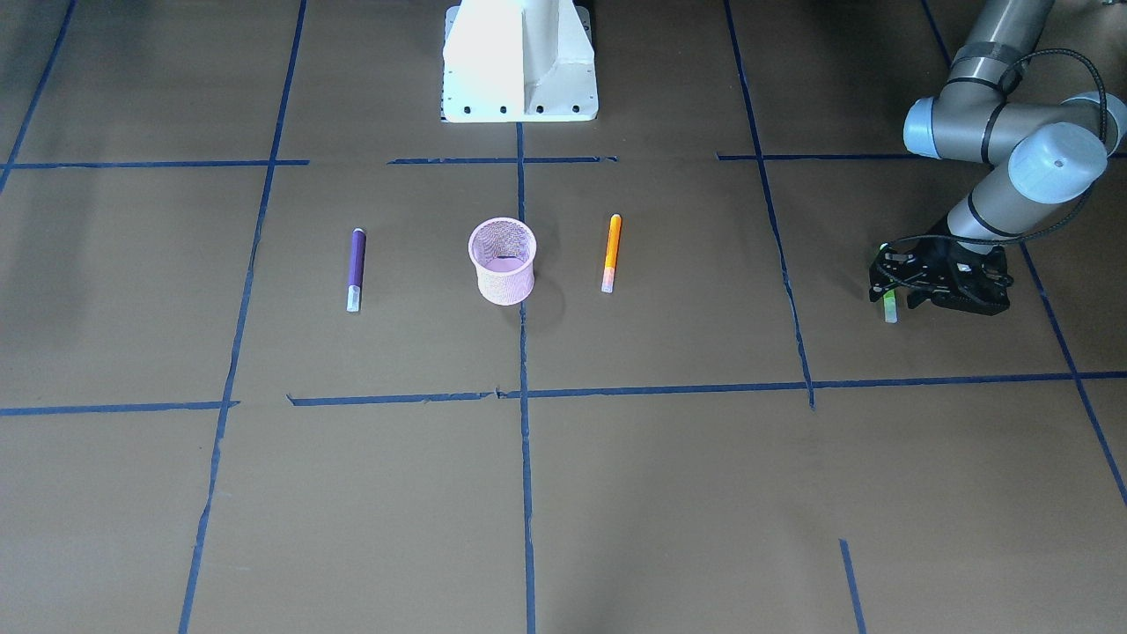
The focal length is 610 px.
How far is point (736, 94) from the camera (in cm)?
107.7
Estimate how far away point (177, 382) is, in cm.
81.8
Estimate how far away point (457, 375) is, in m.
0.844
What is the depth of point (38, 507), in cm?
75.1
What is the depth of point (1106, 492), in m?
0.812
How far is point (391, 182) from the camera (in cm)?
97.0
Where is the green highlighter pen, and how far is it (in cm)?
(890, 301), 91.6 cm
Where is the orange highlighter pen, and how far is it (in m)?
(615, 225), 0.945 m
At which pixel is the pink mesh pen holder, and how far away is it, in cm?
(502, 249), 91.1 cm
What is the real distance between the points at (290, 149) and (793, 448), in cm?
89.1
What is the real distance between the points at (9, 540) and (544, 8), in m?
0.993
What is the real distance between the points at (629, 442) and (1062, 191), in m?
0.551
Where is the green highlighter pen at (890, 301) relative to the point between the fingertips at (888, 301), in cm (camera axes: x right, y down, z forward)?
0.6, 0.0, 0.6
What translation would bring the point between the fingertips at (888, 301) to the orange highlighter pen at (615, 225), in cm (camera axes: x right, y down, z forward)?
-40.7, -11.9, 3.5
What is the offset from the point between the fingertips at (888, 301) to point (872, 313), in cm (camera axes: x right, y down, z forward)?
-2.3, 1.7, 0.3
